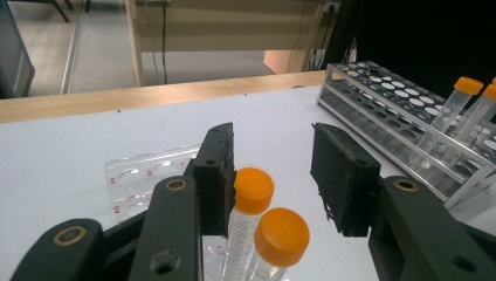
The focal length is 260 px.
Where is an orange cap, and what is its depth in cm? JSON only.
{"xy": [281, 232], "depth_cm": 9.9}
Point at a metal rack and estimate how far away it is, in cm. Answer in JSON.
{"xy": [357, 88], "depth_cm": 39.3}
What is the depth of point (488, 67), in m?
0.889
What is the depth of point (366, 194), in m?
0.078
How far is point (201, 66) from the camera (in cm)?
217.3
